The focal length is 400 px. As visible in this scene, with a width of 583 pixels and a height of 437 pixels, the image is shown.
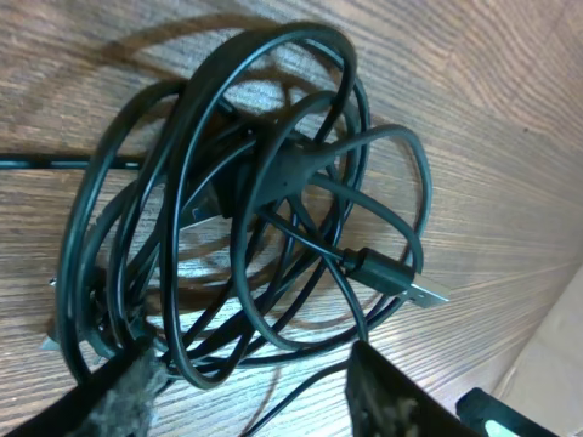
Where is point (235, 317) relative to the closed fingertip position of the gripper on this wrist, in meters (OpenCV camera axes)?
(-0.011, 0.001, 0.045)

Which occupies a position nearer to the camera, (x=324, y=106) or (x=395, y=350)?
(x=324, y=106)

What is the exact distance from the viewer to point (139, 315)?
110 millimetres

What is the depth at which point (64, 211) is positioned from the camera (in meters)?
0.095

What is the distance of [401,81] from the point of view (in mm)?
155

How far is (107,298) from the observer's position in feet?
0.307

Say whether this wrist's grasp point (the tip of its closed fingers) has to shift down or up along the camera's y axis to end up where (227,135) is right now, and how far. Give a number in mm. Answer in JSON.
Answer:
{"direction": "up", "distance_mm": 56}

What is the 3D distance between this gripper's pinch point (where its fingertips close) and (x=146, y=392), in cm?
2.5

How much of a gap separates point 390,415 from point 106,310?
0.077 m

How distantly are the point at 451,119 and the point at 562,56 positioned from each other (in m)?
0.099

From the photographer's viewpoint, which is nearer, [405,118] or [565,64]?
[405,118]

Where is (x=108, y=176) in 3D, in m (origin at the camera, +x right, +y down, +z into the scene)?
(-0.048, -0.011, 0.099)

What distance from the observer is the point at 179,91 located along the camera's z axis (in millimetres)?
97

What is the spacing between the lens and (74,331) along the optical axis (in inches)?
3.59

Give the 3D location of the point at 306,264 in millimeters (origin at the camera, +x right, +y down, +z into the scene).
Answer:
(6, 18, 155)

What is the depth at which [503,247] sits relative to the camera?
327 millimetres

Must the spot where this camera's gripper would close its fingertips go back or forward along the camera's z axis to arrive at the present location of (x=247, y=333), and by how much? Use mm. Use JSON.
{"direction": "forward", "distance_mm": 42}

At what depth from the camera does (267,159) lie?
3.82 inches

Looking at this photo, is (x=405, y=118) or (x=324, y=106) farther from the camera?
(x=405, y=118)

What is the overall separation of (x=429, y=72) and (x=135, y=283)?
137mm

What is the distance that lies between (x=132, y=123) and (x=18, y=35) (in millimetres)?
27

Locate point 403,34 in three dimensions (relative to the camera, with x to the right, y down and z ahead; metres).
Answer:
(0.040, -0.065, 0.143)

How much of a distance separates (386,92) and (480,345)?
1.274 feet

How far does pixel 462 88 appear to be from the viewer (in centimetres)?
18.3

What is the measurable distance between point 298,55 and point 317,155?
0.033 metres

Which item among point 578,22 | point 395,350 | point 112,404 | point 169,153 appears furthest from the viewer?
point 395,350

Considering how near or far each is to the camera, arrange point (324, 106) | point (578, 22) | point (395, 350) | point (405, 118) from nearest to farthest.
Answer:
point (324, 106) → point (405, 118) → point (578, 22) → point (395, 350)
